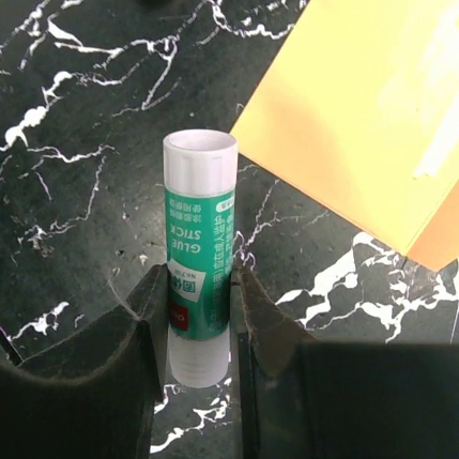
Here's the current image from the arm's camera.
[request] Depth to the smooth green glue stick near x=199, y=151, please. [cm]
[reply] The camera is 11.5 cm from the smooth green glue stick near x=199, y=151.
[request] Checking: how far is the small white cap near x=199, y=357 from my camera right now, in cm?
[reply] It's roughly 14.4 cm from the lens.
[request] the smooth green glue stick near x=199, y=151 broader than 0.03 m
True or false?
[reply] false
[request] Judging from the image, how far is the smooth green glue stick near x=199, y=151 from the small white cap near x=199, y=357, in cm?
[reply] Around 6.7 cm.
